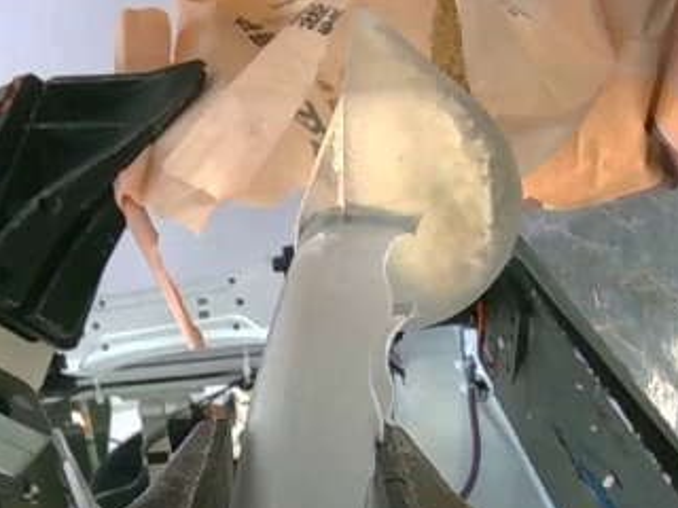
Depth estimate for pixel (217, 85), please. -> 37 cm.
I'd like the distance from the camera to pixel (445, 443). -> 85 cm.
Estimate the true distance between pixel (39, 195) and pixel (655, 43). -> 24 cm.
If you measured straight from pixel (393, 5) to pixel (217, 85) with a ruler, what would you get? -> 9 cm.
